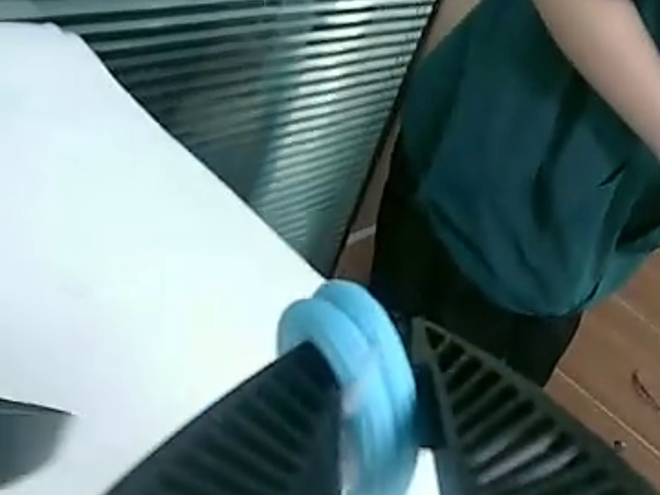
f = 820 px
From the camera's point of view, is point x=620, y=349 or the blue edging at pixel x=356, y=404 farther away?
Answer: point x=620, y=349
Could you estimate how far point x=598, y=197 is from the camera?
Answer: 80.8 cm
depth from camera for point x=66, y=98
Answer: 71.9 cm
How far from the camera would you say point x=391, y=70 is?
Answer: 118.7 cm
